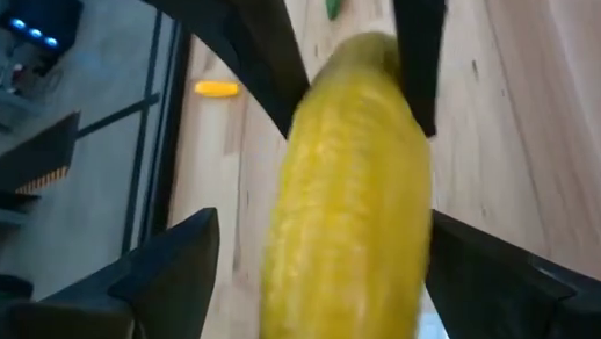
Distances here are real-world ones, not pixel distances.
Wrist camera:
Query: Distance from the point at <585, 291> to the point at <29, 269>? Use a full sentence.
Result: The point at <29, 269> and the point at <585, 291> are 9.5 feet apart.
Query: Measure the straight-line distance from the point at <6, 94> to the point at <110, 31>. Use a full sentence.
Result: The point at <6, 94> and the point at <110, 31> are 3.4 feet apart.
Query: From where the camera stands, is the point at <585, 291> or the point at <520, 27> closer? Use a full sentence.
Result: From the camera's viewpoint, the closer of the point at <585, 291> and the point at <520, 27> is the point at <585, 291>.
